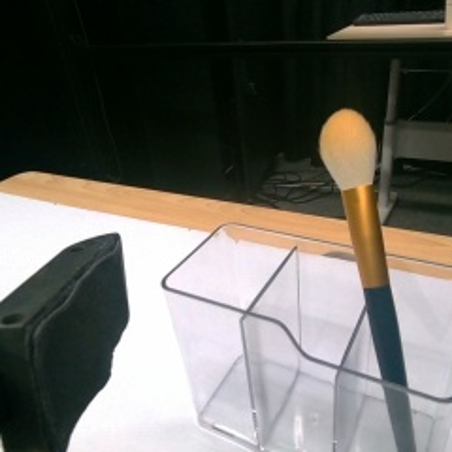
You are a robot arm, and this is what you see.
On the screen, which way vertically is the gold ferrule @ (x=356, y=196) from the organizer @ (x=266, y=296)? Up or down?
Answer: up
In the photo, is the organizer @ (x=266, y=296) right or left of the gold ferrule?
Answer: left
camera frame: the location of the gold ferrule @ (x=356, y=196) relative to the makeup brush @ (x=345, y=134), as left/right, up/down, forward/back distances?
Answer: right 0.2 inches / down 1.1 inches / forward 0.1 inches
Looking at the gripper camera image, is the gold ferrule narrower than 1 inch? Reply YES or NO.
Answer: YES
